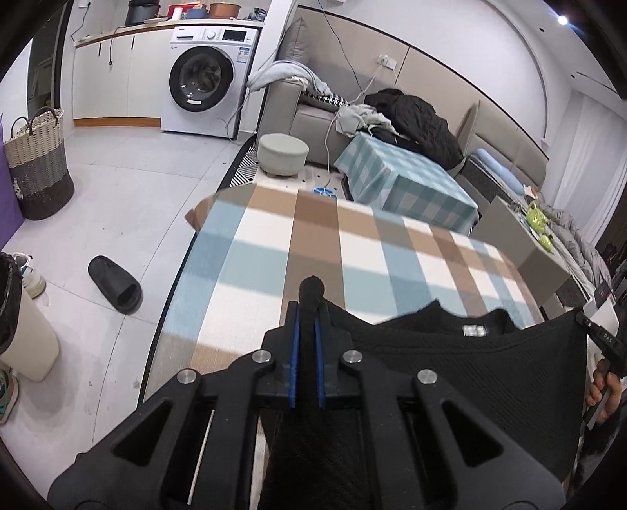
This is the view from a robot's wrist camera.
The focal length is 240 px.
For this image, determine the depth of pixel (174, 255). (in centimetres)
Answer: 85.7 centimetres.
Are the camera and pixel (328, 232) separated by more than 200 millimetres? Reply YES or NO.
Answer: YES.
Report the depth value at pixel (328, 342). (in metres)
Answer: 0.088 metres.
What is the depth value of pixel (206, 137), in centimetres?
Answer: 169.1 centimetres.
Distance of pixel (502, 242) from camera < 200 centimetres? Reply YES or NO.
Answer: YES.
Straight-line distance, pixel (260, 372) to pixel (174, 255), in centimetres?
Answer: 93.0 centimetres.
